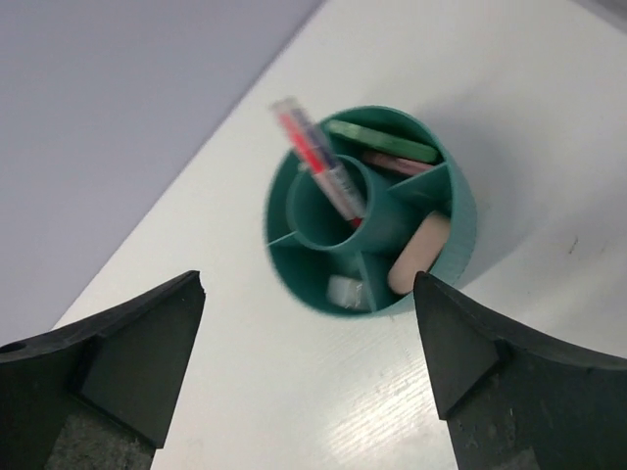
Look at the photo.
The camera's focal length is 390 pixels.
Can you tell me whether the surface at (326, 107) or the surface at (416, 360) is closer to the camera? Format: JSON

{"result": "surface at (416, 360)"}

